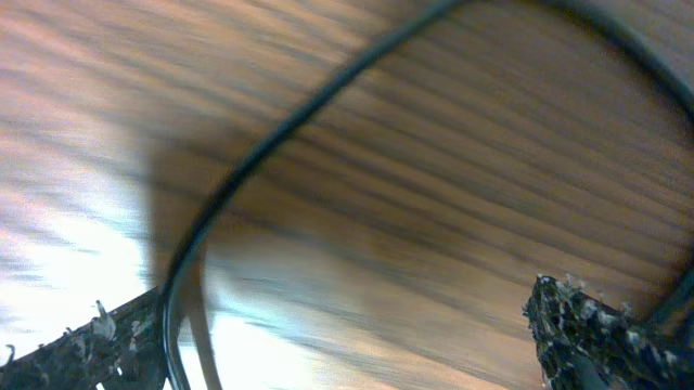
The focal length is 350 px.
From the viewpoint of this photo, the spot at (390, 94) is 0.098 m away.
The spot at (318, 226) sits 0.102 m from the camera.
Between the spot at (595, 295) and the spot at (213, 207), the one that lies farther from the camera is the spot at (595, 295).
The actual distance between the spot at (318, 50) and the spot at (213, 207) is close to 0.051 m.
The estimated depth of the spot at (318, 50) from the camera is 0.093 m.
The camera depth at the spot at (453, 299) is 0.113 m.
